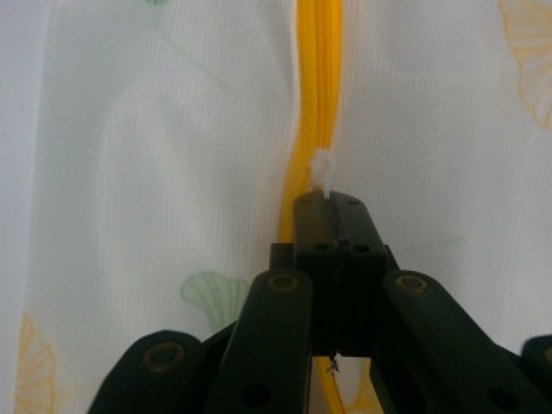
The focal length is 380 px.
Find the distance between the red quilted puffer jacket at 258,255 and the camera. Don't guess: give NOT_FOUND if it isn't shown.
NOT_FOUND
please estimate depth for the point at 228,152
Around 0.122 m
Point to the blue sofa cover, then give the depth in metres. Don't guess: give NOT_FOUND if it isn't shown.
NOT_FOUND
